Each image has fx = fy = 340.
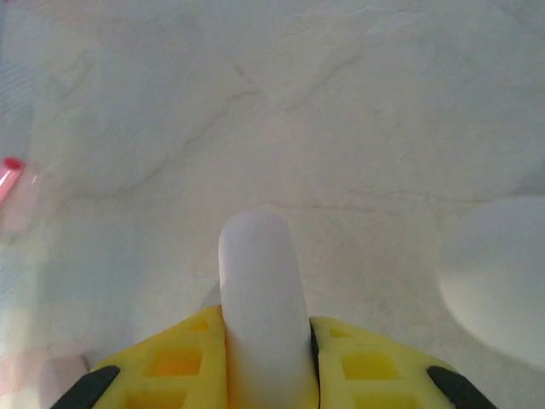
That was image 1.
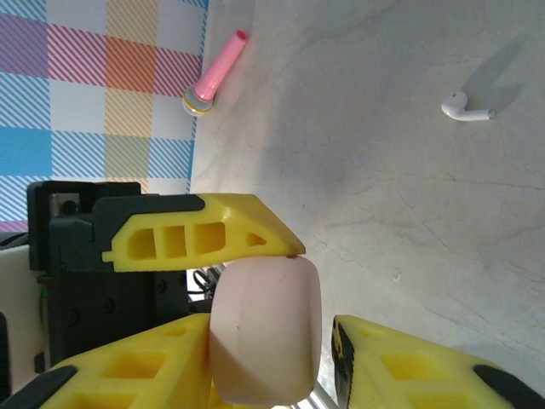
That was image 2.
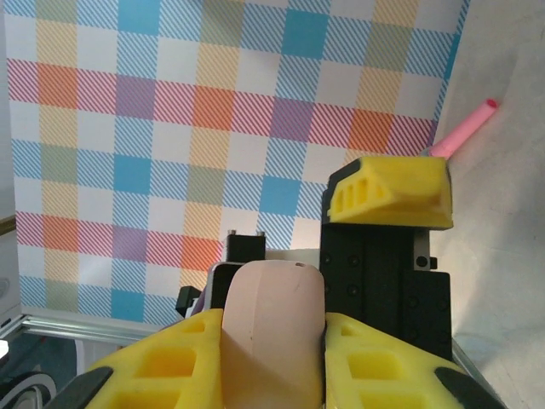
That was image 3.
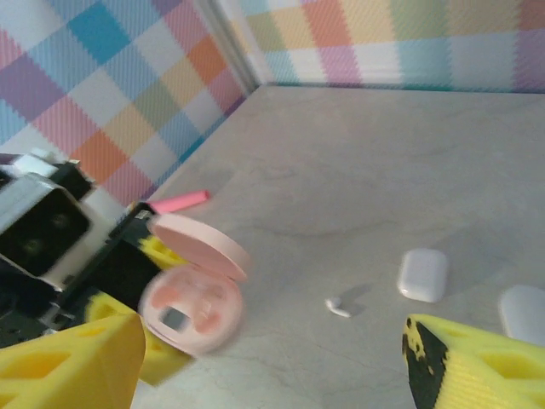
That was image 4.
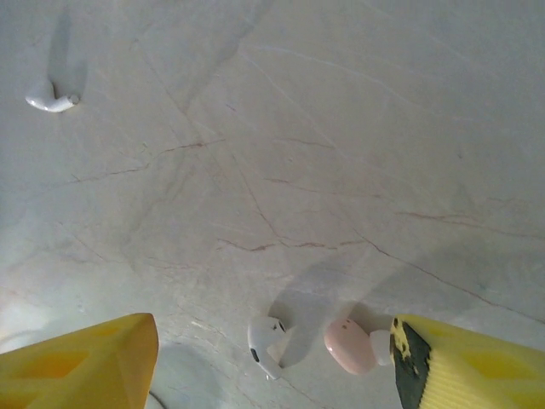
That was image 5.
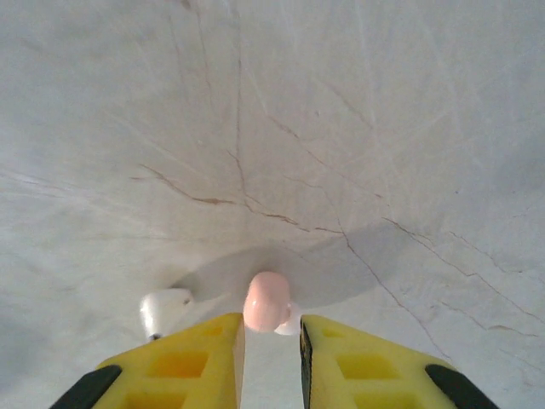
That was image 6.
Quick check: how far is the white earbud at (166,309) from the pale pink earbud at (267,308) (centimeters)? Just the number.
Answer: 3.3
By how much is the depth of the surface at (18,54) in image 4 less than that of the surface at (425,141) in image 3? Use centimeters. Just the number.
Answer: 15.8
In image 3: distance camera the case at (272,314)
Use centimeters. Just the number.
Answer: 8.0
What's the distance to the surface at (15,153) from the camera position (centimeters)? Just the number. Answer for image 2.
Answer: 58.0
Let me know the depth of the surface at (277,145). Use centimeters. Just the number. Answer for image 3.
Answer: 74.9
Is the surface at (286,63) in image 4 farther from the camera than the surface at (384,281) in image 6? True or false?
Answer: true
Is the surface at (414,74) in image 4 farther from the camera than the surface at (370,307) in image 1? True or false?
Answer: true
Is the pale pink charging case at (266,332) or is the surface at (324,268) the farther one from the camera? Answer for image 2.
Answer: surface at (324,268)
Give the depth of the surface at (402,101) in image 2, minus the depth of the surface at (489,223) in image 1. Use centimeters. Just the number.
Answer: 17.9
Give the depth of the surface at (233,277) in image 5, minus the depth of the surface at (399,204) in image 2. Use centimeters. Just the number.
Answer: -11.3
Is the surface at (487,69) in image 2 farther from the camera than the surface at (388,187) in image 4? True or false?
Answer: false
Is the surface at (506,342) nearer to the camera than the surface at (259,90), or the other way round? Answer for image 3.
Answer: surface at (506,342)
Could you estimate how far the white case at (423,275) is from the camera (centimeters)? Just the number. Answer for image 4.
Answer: 34.8
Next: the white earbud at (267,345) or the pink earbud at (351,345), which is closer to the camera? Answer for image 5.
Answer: pink earbud
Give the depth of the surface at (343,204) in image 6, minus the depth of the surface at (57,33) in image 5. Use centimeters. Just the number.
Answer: -6.7
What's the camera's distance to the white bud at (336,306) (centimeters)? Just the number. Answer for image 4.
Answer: 38.6
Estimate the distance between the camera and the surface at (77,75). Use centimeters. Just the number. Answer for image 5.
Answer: 17.9
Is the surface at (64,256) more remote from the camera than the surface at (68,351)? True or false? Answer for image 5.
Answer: true
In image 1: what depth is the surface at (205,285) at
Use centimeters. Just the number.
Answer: 18.5
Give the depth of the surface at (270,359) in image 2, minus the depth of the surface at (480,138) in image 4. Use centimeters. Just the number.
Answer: -37.7
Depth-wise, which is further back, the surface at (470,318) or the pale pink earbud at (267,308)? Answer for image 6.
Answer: surface at (470,318)
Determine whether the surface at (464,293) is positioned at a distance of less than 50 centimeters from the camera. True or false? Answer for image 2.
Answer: true
